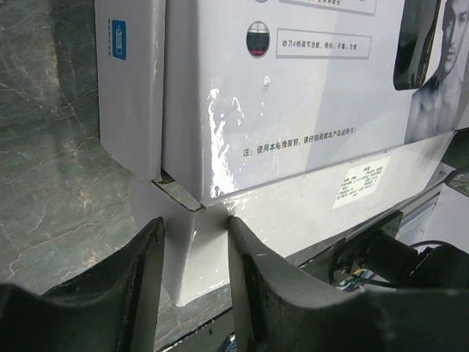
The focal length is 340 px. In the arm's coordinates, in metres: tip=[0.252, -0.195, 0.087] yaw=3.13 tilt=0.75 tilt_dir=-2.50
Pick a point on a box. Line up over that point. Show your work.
Box: pixel (294, 213)
Spot straight below the gripper: (195, 221)
Gap right in the picture ≈ 0.059 m
Gap up in the picture ≈ -0.013 m, after correcting for the viewing angle (in raw pixels, the point is above the landing spot)
Picture right, in the arm's axes = (cos(yaw), sin(yaw)) = (cos(3.13), sin(3.13)) = (-1.000, 0.012)
Picture up, in the arm's axes = (-sin(yaw), cos(yaw)) = (-0.012, -1.000)
Move = gap right × picture right + gap up × picture up = 0.059 × (-1.000, 0.012) + (-0.013) × (-0.012, -1.000) = (-0.059, 0.014) m
Goal = tip + move = (0.252, -0.195) + (-0.059, 0.014) = (0.193, -0.181) m
Distance to move = √((-0.059)² + 0.014²) = 0.061 m
Lined up already (within 0.02 m)? 0.061 ≥ 0.02, so no
